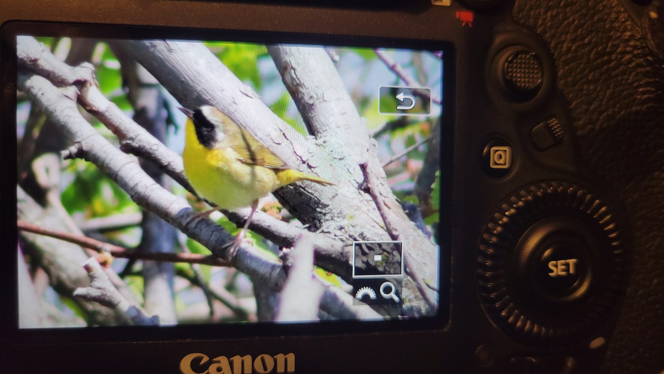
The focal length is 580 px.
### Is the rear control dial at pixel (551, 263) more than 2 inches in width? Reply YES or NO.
NO.

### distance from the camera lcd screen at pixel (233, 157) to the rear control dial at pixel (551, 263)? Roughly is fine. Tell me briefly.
approx 2 inches

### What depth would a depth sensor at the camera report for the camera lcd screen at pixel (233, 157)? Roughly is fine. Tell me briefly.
Roughly 4 inches.

